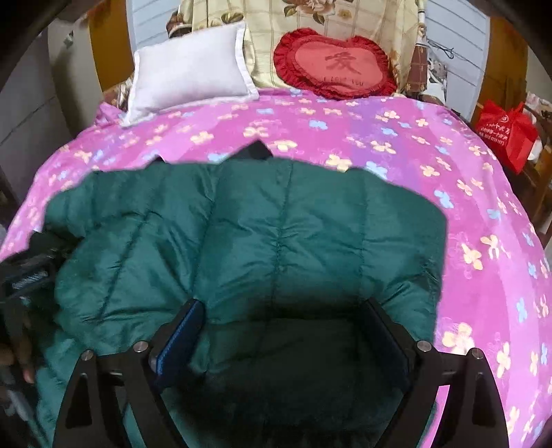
how far is the surface at (250, 228) from the surface at (209, 372) in real life
Tell me briefly. roughly 8.4 centimeters
Say the depth of the surface at (227, 380). Tell me briefly. 8.7 centimeters.
So how far away from us is the surface at (145, 251) in this picture? Tell me briefly. Looks like 11.5 centimeters.
Depth of the surface at (219, 255) from the viewer? Tell me briefly. Close to 11.9 centimeters.
Report the depth value at the surface at (250, 228). Tell me briefly. Depth: 12.4 centimeters.
Relative to the camera, is the surface at (209, 372) farther off than the surface at (220, 244)? (Y/N) N.
Tell me how far into the scene the surface at (406, 265) sits, measured from the camera. Tell me briefly. Somewhere near 11.1 centimeters.
